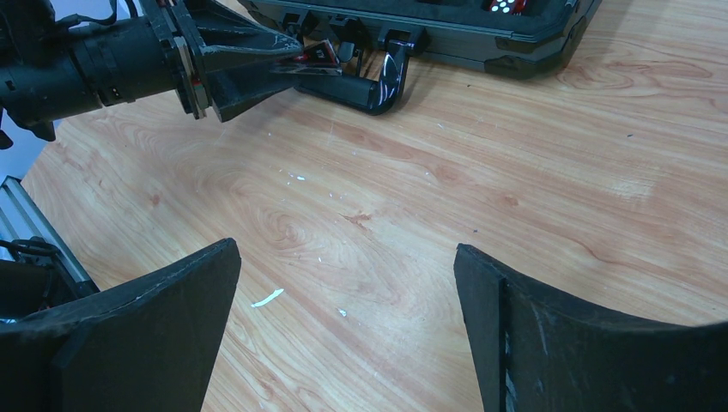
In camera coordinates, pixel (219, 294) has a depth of 5.0 in.
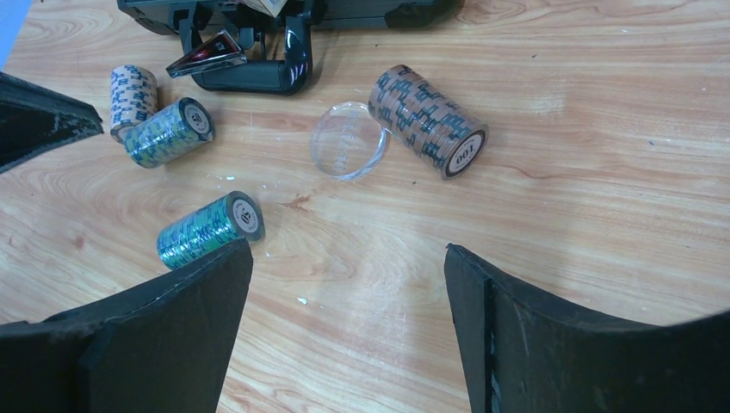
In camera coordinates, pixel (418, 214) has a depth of 9.3 in.
